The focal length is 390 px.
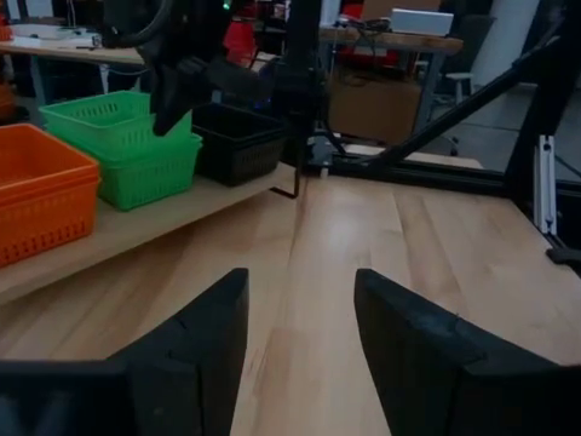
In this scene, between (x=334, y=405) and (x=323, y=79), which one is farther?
(x=323, y=79)

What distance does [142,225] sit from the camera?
38.2 cm

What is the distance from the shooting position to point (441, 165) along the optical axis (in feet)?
2.336

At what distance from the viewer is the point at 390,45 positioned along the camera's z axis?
77.03 inches

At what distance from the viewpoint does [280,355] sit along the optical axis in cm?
31.8

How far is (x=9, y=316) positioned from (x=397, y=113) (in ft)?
7.332

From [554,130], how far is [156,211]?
58.8 cm

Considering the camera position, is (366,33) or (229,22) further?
(366,33)

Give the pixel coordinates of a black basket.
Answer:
(236, 138)

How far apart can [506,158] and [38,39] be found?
3.803 metres

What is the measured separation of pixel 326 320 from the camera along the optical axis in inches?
14.17

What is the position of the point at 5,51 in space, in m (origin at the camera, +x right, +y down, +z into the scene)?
(-1.615, -0.943, 2.134)

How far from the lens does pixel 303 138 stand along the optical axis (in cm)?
62.0

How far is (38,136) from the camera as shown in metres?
0.386

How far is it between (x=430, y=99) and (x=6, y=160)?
6.813 feet

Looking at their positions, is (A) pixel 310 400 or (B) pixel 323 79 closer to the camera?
(A) pixel 310 400

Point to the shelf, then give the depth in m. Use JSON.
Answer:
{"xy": [143, 230], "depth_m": 0.375}

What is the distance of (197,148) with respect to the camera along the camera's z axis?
0.417m

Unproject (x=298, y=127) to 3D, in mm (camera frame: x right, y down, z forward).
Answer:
(12, -141, 618)
